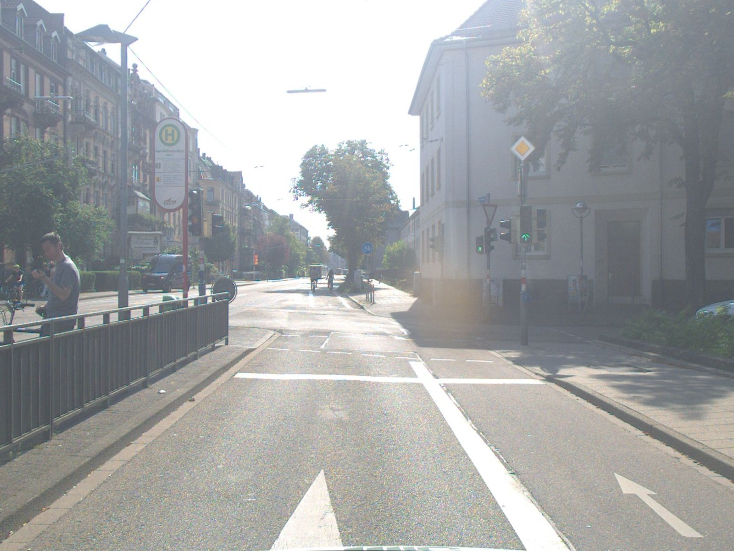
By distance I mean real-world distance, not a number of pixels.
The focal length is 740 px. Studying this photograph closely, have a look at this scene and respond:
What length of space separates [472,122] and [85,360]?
2510cm

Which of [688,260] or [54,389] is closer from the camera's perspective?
[54,389]

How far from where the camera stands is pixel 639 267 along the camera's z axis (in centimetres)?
2833

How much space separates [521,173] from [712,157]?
8099mm

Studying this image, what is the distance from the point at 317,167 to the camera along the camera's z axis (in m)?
67.5

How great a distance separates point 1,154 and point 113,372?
40714 mm

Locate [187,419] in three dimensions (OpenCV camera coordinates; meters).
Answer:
(-1.88, 1.45, 7.80)

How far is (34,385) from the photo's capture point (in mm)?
5772

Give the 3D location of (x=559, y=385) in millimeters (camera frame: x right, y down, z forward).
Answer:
(2844, 1538, 10966)

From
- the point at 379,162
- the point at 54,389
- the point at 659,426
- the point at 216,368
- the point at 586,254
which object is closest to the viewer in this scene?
the point at 54,389

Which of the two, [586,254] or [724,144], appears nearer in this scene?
[724,144]

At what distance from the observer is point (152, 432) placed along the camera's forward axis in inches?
279

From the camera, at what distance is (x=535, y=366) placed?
1296 cm

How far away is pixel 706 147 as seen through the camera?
23.1 meters

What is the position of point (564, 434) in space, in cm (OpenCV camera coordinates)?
(198, 152, 745)

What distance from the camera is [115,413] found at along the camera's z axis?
7461 mm

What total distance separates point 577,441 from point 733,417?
189 cm

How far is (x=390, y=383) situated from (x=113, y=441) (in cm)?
509

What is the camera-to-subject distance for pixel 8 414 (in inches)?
211

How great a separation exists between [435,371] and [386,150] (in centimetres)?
5963

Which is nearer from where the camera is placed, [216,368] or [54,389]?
[54,389]

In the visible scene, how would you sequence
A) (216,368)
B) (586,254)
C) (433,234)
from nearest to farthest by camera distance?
1. (216,368)
2. (586,254)
3. (433,234)

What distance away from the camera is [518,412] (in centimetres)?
867
